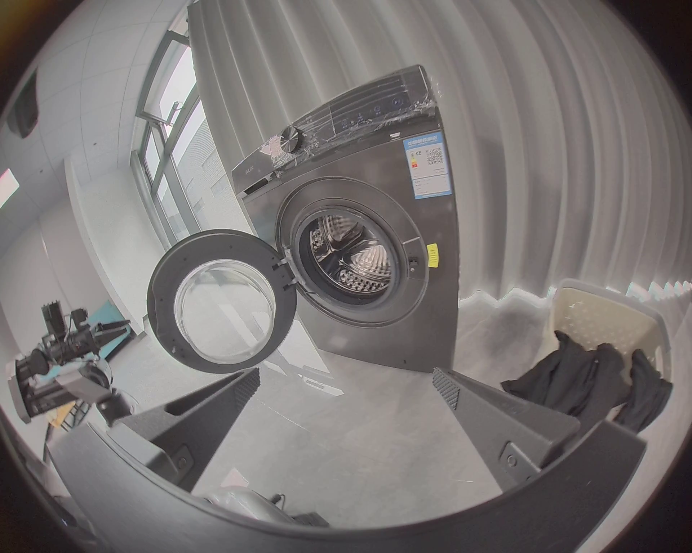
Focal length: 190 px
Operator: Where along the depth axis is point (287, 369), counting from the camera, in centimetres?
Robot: Approx. 83.1 cm
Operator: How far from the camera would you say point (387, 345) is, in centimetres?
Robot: Approx. 60.8 cm
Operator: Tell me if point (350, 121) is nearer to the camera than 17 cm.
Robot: No
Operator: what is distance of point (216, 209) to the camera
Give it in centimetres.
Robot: Approx. 161.7 cm
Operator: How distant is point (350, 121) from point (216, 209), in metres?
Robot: Approx. 1.918 m
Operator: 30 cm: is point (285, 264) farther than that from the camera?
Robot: Yes
